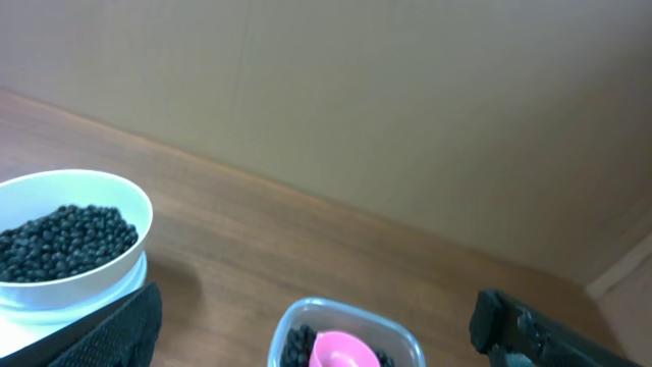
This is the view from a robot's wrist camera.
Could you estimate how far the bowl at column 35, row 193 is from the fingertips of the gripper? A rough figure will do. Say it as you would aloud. seventeen inches
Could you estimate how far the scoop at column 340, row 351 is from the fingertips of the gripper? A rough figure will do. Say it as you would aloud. twelve inches
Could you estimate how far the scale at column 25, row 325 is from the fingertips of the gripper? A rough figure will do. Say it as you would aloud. fifteen inches
